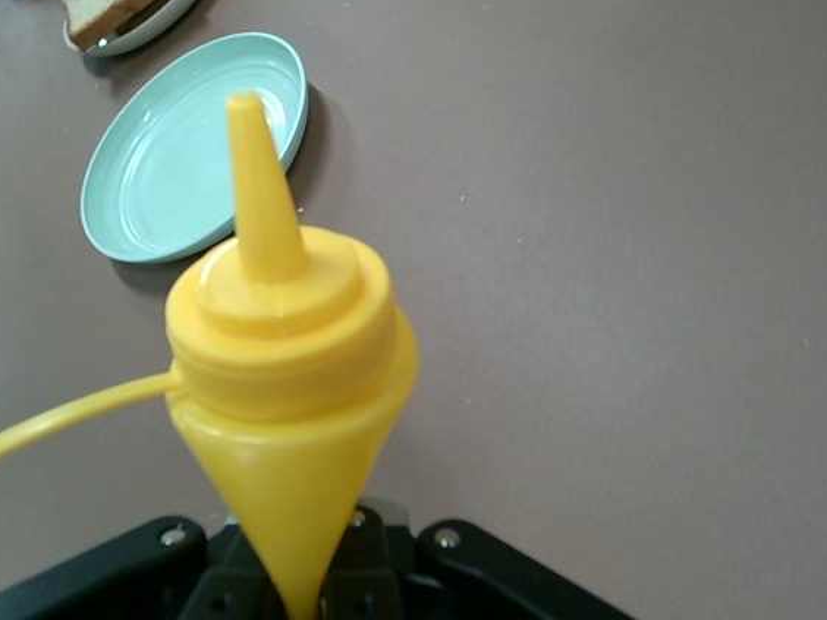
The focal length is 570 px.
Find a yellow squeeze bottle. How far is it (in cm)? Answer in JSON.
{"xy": [295, 367], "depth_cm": 9.0}
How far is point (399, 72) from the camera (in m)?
0.377
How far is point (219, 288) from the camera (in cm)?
9.5
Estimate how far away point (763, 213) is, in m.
0.239
